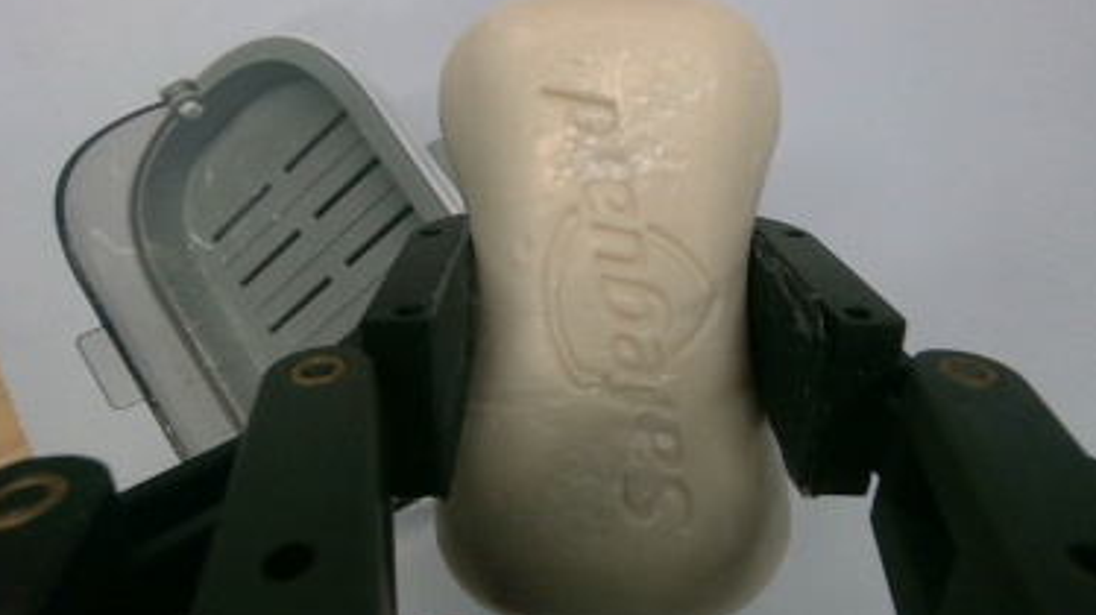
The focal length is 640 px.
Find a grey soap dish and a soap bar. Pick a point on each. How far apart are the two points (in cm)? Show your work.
Grey soap dish: pixel (247, 194), depth ~ 17.9 cm
Soap bar: pixel (613, 511), depth ~ 7.7 cm
Offset in the image plane ~ 10.9 cm
Depth offset = 17.9 - 7.7 = 10.2 cm
Total distance = sqrt(offset in the image plane**2 + depth offset**2) = sqrt(10.9**2 + 10.2**2) = 14.9 cm
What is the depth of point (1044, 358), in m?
0.191
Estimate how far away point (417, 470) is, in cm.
7.6
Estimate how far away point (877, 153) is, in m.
0.202
